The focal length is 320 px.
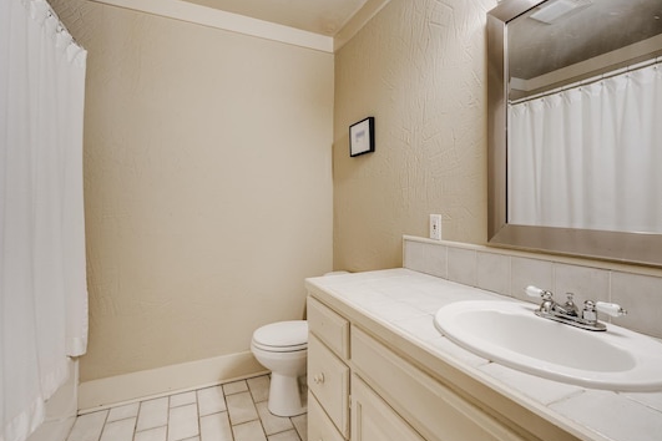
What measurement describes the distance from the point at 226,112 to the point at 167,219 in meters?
0.79

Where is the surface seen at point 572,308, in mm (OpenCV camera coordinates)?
(630, 226, 835)

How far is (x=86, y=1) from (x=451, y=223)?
229 centimetres

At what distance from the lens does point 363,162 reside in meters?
2.02

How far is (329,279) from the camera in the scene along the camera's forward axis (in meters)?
1.33

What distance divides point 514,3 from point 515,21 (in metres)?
0.06

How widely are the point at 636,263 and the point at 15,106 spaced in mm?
1830

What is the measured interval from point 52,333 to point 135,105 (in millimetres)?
1280

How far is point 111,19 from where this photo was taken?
1.77 meters

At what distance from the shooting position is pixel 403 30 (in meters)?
1.62

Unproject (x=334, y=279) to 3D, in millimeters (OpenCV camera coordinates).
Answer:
(16, 242, 1331)

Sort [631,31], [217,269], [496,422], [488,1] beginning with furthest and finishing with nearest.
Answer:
[217,269] → [488,1] → [631,31] → [496,422]

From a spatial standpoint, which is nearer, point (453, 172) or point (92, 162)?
point (453, 172)

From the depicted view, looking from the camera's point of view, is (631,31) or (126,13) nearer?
(631,31)

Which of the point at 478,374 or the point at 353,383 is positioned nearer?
the point at 478,374

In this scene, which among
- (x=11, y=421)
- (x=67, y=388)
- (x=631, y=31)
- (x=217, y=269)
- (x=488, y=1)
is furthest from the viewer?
(x=217, y=269)

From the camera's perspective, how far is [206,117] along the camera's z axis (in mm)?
2016

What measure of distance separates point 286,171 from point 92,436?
1783mm

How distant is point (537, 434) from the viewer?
507mm

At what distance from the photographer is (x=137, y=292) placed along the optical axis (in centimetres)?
192

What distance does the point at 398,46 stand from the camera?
1659mm

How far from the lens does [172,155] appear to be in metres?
1.95

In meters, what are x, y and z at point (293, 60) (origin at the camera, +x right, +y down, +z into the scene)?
(-0.27, -1.16, 2.23)
